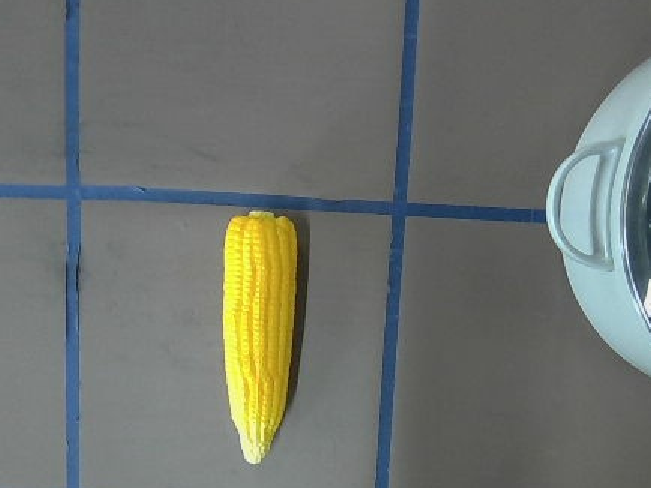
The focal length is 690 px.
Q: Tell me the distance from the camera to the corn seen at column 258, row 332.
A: roughly 48.0 cm
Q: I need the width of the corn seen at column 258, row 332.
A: roughly 4.7 cm
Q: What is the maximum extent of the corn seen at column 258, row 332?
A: roughly 18.2 cm
